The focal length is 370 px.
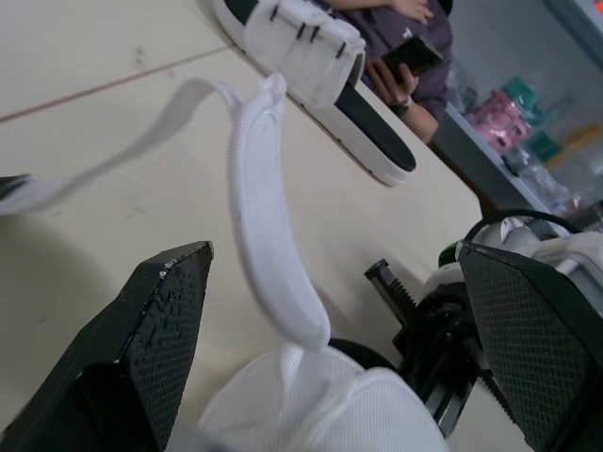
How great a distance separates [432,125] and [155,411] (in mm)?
1045

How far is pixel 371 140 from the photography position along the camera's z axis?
377 millimetres

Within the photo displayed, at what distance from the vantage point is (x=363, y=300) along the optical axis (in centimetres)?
25.1

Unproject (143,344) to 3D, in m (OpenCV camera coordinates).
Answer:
(-0.027, 0.020, 0.062)

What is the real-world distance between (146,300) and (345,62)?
0.335 meters

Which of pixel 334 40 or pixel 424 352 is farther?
pixel 334 40

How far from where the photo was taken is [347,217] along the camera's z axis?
0.306m

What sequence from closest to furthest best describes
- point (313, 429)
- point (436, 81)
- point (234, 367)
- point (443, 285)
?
1. point (313, 429)
2. point (234, 367)
3. point (443, 285)
4. point (436, 81)

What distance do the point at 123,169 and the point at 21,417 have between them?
150mm

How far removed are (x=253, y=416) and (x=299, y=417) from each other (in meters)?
0.017

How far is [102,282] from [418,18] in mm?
998

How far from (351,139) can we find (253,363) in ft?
0.898

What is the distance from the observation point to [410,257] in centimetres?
34.0

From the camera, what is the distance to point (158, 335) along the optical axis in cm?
6.7

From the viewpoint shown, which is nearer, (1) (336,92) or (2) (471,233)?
(2) (471,233)

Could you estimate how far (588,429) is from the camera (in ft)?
0.195

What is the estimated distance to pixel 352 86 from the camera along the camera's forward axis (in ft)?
1.399

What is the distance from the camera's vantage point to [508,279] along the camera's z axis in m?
0.078

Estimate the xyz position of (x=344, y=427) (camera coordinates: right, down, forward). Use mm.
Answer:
(13, 64, 116)

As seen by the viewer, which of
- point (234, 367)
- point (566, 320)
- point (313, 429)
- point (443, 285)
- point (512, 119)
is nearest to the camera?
point (566, 320)

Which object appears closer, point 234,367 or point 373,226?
point 234,367

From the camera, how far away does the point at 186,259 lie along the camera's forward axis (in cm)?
8.3

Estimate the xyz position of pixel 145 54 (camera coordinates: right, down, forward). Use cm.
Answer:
(-10.7, -11.8, 25.0)
